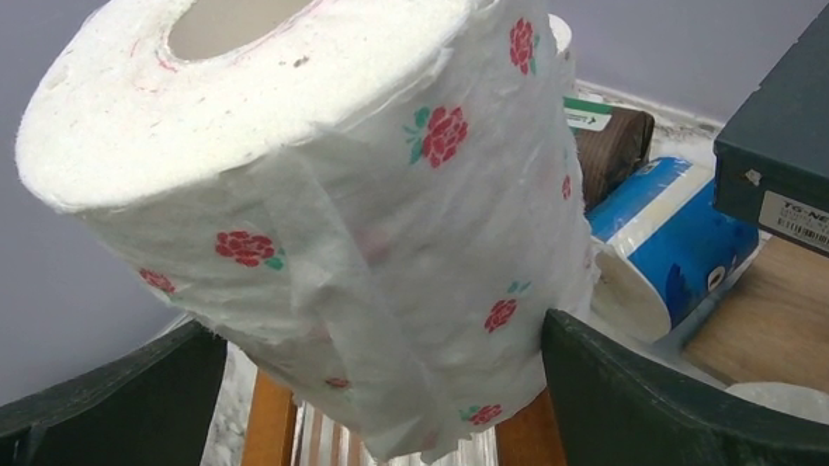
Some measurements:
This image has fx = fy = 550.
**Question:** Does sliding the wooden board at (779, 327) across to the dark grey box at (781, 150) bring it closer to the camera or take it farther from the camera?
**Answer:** Closer

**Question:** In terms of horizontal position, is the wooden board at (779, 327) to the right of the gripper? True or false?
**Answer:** True

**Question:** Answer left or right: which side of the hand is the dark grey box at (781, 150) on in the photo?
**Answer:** Right

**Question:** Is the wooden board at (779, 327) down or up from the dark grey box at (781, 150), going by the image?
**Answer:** Down

